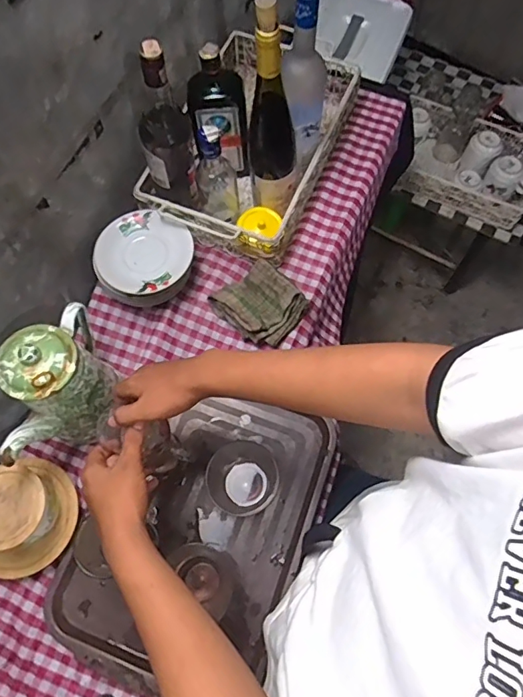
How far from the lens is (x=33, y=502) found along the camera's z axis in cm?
63.0

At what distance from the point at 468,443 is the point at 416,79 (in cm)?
152.8

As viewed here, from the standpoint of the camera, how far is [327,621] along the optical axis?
361mm

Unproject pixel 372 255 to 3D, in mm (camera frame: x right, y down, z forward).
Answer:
(388, -323, 1723)

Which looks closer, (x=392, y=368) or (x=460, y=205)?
(x=392, y=368)

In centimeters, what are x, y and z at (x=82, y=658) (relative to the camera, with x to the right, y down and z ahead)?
(-23.0, 39.8, 63.5)

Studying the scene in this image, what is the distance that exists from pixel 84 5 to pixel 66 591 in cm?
76.0

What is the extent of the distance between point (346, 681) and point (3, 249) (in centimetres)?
59.1

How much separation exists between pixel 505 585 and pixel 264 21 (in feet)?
1.922

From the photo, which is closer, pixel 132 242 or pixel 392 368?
pixel 392 368

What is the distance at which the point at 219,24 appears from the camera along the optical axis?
0.925 metres

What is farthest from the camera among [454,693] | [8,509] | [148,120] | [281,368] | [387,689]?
[148,120]

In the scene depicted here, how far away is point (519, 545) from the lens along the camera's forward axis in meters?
0.234

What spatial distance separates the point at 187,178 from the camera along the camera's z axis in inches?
30.87

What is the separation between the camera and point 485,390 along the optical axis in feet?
1.004

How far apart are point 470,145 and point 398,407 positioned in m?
1.154

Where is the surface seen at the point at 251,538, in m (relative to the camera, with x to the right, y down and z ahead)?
(-0.015, 0.272, 0.710)

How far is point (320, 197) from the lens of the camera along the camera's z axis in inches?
34.89

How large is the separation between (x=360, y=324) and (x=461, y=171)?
591 millimetres

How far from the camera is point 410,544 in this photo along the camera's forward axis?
1.134ft

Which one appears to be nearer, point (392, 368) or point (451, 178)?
point (392, 368)

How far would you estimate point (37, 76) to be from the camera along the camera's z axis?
0.570m

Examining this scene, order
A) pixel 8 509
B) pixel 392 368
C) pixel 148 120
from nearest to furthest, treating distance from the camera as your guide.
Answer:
pixel 392 368 → pixel 8 509 → pixel 148 120
